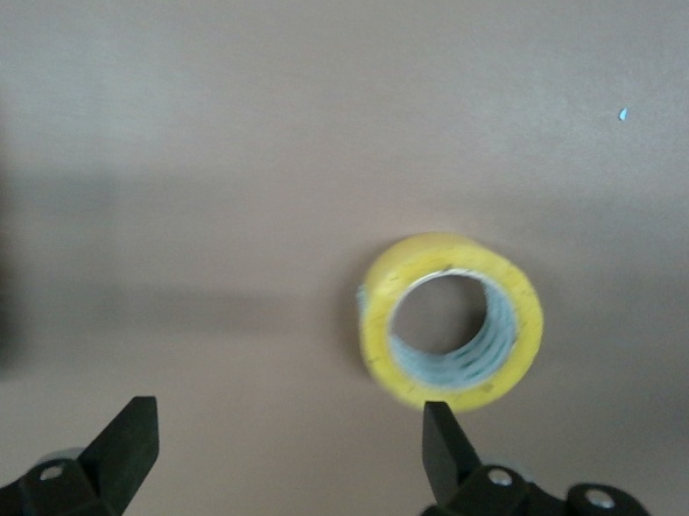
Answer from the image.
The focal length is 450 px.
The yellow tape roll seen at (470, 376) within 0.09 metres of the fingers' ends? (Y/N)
N
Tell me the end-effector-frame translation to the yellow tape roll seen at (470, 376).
right by 0.108 metres, down by 0.029 metres, forward by 0.128 metres
